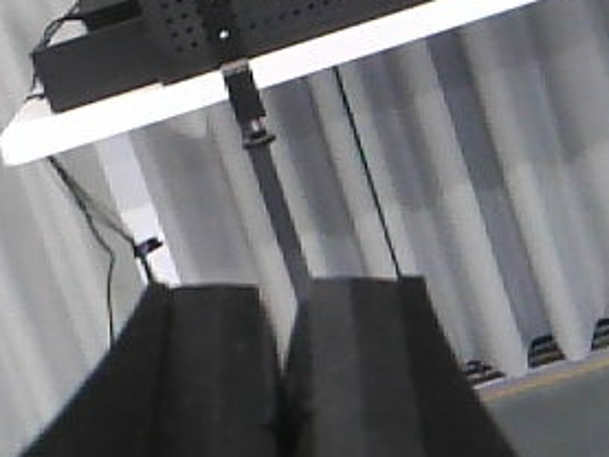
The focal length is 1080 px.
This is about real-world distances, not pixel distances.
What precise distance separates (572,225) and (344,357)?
1909mm

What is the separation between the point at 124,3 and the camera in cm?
110.2

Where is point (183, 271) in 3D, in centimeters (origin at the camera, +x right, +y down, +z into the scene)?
(-21.0, 7.3, 191.5)

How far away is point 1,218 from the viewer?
185.9 cm

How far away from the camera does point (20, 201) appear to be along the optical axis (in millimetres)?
1857

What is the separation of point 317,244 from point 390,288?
1784 mm

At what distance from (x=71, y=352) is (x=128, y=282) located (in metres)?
0.17

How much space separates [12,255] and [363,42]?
101.8cm

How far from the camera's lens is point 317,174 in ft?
6.09

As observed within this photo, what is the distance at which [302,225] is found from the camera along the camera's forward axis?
188.4cm

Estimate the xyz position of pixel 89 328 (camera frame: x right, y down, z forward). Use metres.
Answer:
(-0.377, 0.173, 1.939)

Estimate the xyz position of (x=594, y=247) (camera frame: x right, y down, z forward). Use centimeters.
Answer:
(51.8, 3.1, 197.7)

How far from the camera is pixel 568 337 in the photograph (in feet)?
6.46

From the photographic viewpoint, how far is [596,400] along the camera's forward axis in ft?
6.24

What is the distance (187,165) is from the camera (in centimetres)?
186.9

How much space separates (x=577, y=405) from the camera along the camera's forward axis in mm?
1907

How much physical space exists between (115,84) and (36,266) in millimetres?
853

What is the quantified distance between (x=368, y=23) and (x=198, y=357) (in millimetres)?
1008
